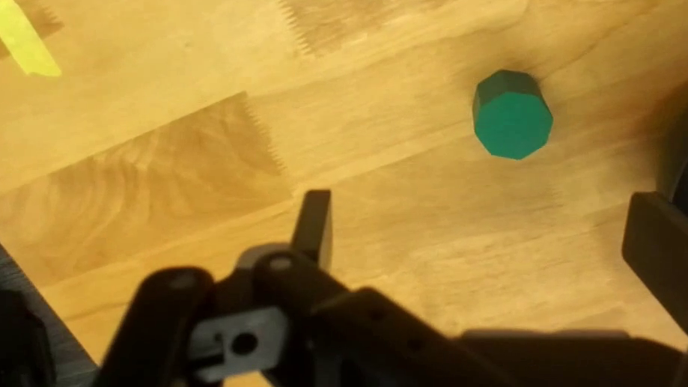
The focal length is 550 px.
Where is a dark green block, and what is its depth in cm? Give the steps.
Pixel: (512, 114)
Opposite edges: (491, 75), (527, 155)
Span in the image = √((527 − 491)² + (155 − 75)²) = 88 px
Real span ≈ 4.9 cm
Depth = focal length × real span / span in the image = 550 × 4.9 / 88 = 30.6 cm
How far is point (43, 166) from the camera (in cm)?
38.3
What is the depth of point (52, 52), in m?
0.347
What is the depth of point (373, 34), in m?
0.317
